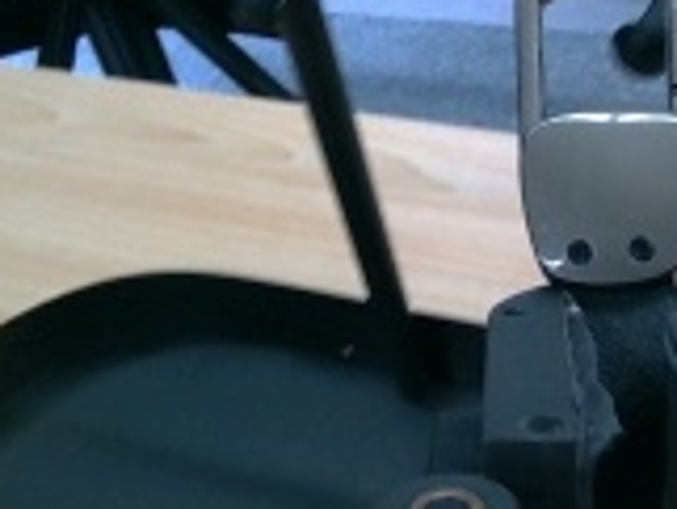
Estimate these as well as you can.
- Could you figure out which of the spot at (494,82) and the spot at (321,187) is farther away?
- The spot at (494,82).
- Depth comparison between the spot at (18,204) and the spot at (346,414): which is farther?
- The spot at (18,204).
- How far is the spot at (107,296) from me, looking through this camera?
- 14.1 in.
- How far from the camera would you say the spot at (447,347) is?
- 12.4 in.
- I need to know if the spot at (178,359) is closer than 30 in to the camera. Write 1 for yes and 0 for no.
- 1
